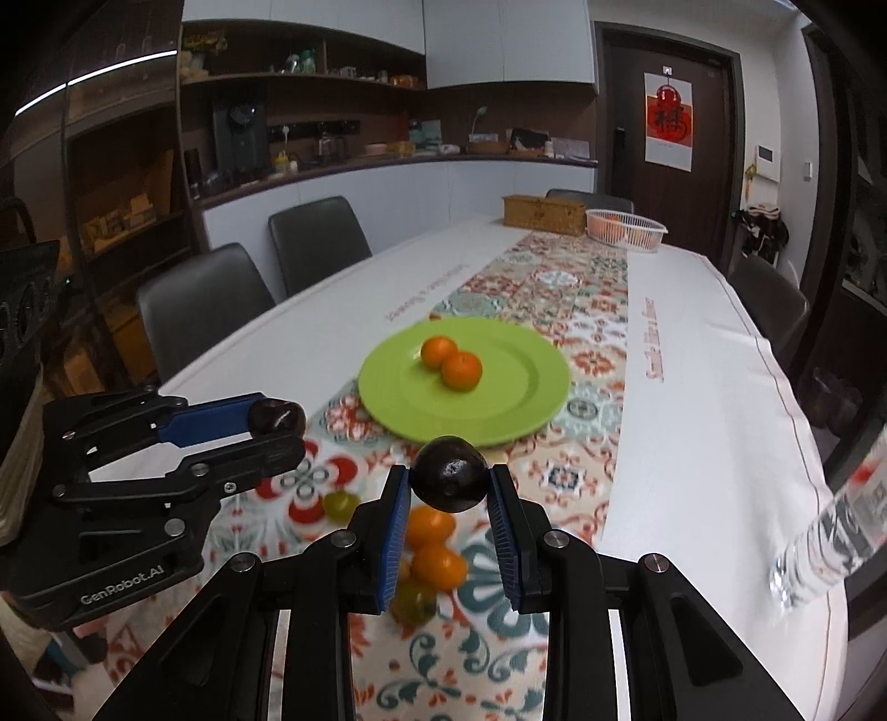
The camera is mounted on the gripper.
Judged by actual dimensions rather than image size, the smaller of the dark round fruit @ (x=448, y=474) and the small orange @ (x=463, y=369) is the dark round fruit.
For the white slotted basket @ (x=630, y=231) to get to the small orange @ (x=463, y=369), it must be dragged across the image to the left.
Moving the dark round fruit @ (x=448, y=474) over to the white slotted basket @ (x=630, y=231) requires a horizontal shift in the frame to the right.
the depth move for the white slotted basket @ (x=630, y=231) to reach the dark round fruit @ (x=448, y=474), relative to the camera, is closer
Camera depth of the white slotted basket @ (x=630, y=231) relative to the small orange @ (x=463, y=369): farther.
